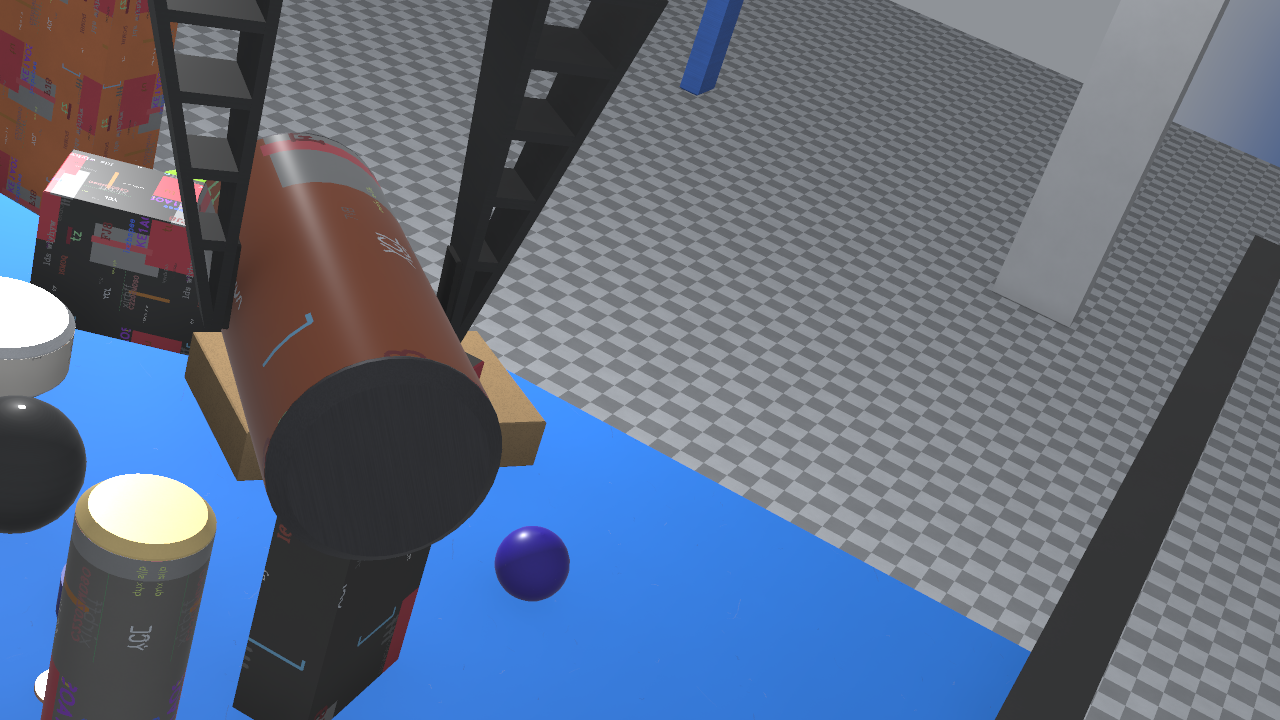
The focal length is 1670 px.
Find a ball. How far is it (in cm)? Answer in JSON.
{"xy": [532, 563], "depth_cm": 86.3}
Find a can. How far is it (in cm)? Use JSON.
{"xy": [349, 361], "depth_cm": 35.5}
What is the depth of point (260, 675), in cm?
74.0
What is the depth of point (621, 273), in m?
2.901
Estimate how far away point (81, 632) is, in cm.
64.2
